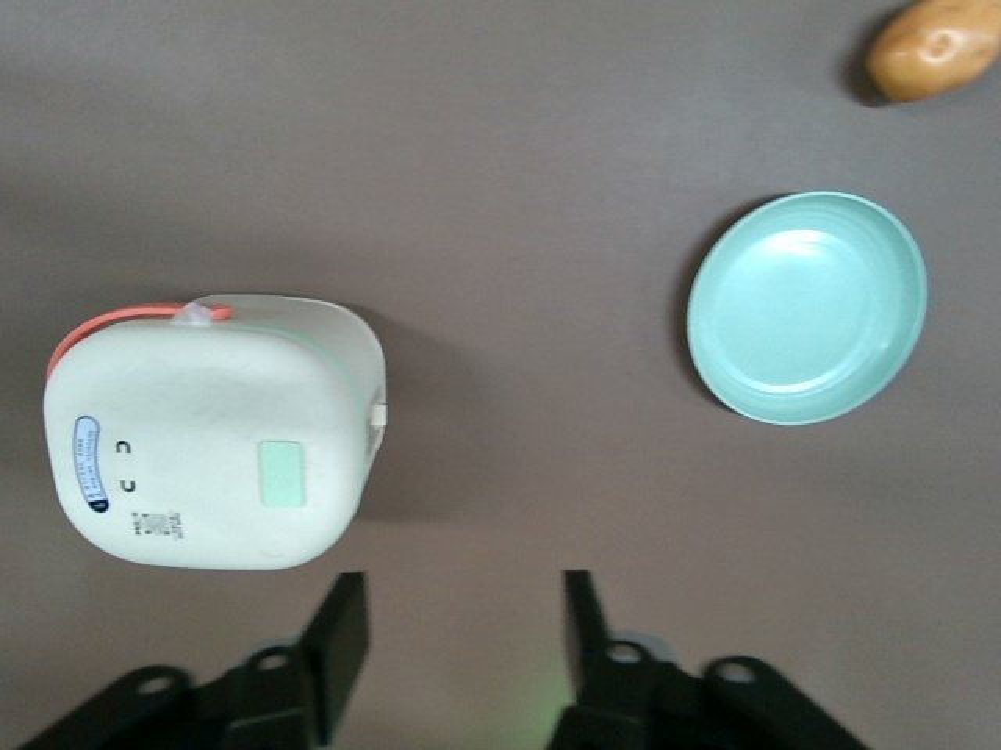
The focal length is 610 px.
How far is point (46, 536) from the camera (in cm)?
57.5
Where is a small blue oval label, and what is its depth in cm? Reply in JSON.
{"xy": [88, 430], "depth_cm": 35.2}
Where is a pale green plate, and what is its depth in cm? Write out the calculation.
Position in the image: (807, 300)
Endpoints: (688, 308), (925, 308)
Span in the image = 925 - 688 = 237 px
Physical span ≈ 20.0 cm
Depth = focal length × physical span / span in the image = 610 × 20.0 / 237 = 51.5 cm
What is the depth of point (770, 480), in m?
0.569
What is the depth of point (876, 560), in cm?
59.6
